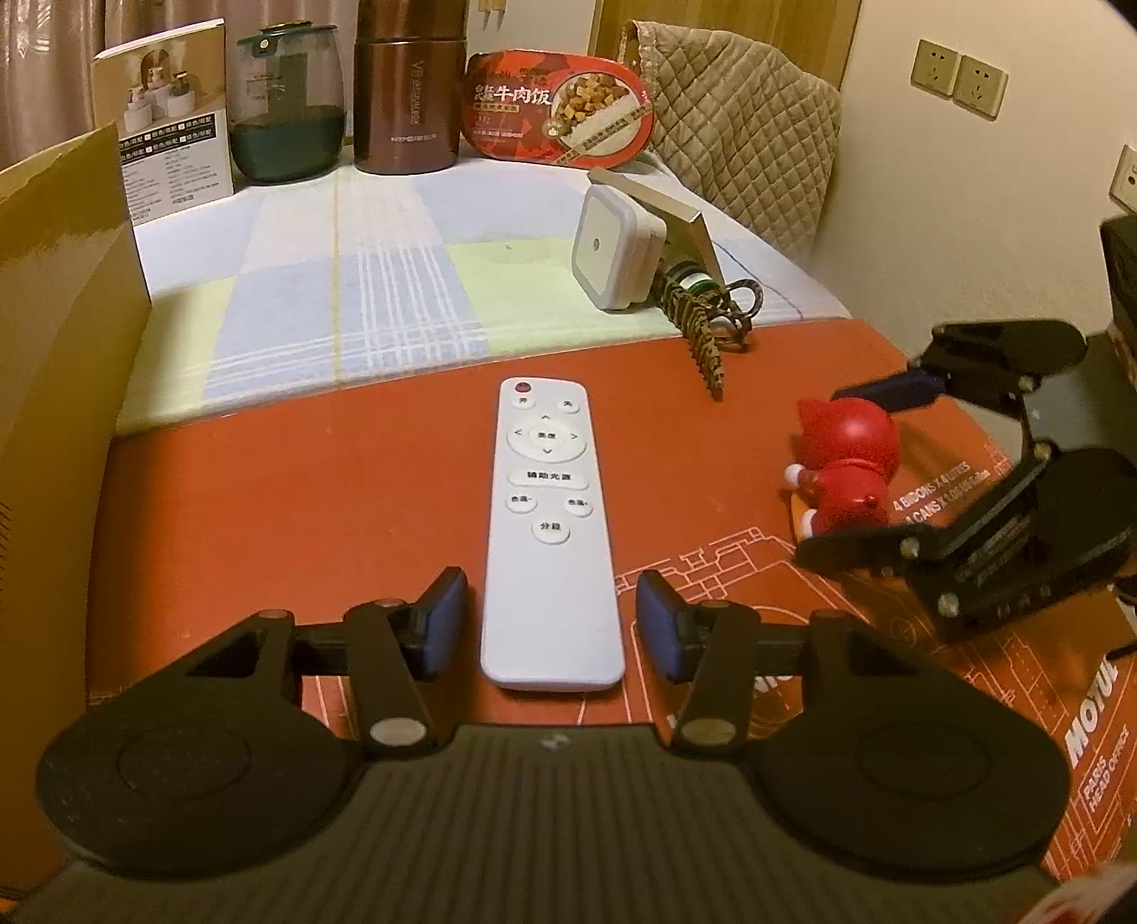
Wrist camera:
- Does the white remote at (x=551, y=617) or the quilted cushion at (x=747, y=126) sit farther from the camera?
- the quilted cushion
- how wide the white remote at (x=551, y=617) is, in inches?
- 1.5 inches
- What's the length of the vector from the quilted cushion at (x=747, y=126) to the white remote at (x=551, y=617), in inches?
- 29.7 inches
